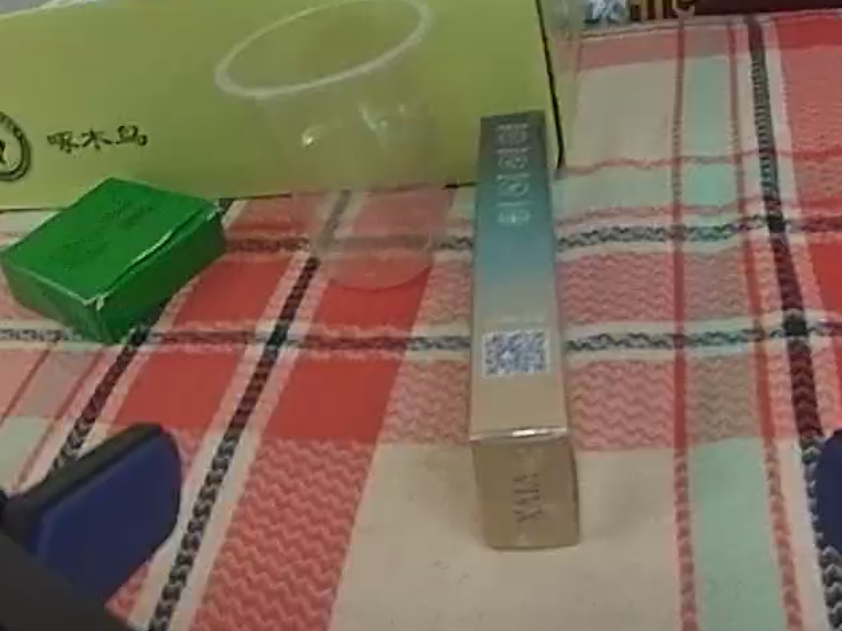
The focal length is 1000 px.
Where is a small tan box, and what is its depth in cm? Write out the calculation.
Location: (517, 347)
Opposite edges: (473, 335), (560, 328)
Size in the image = √((560 − 473)² + (335 − 328)²) = 87 px
Actual size ≈ 2.0 cm
Depth = focal length × actual size ÷ size in the image = 1000 × 2.0 ÷ 87 = 23.0 cm
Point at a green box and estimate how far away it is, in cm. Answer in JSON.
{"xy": [26, 99], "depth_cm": 36.3}
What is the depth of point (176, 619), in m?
0.211
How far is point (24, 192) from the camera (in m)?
0.388
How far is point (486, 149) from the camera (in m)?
0.308
